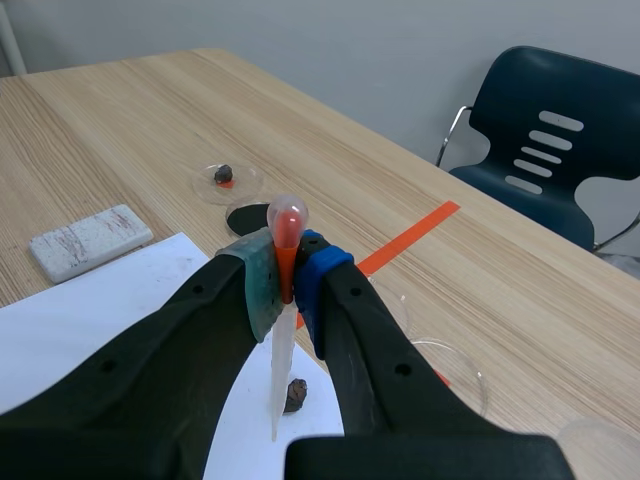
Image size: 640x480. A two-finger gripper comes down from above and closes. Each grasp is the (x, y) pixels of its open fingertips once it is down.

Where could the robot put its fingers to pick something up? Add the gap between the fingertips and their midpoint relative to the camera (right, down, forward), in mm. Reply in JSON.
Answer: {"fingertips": [[212, 174], [235, 184]], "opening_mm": 36, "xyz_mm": [-133, -76, 508]}

